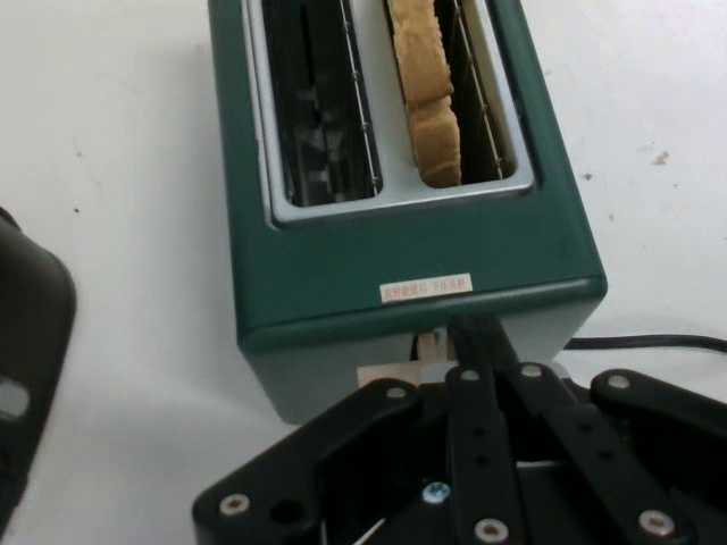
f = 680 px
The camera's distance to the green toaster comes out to 22.6 centimetres.
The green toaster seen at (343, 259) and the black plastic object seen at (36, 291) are 19.8 centimetres apart.
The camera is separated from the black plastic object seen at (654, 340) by 37.1 centimetres.
